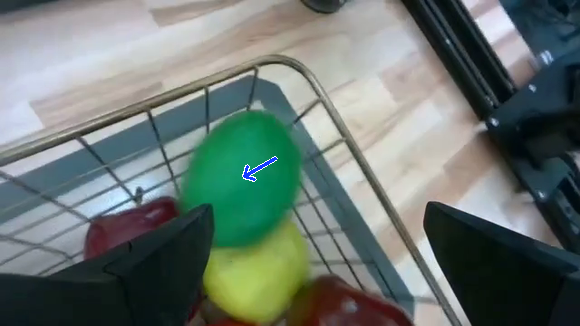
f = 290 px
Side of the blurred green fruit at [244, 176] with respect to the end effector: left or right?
Left.

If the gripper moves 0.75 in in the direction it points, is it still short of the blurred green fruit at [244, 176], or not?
Yes.

